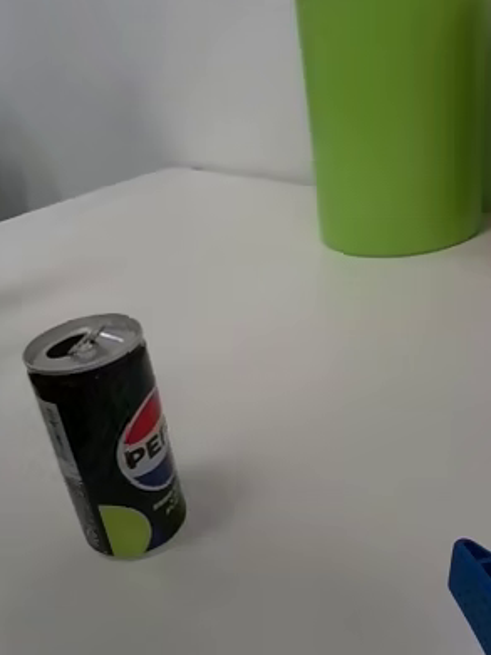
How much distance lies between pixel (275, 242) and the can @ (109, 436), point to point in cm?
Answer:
About 44.5 cm, straight-line.
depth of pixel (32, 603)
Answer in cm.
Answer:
27.9 cm from the camera.
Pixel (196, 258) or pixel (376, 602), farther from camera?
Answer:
Probably pixel (196, 258).
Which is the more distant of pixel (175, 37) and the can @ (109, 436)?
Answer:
Pixel (175, 37) is further.
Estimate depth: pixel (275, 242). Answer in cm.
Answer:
About 68.5 cm from the camera.
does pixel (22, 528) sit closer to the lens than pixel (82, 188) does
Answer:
yes
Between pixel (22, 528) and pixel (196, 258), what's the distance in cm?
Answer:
39.0 cm
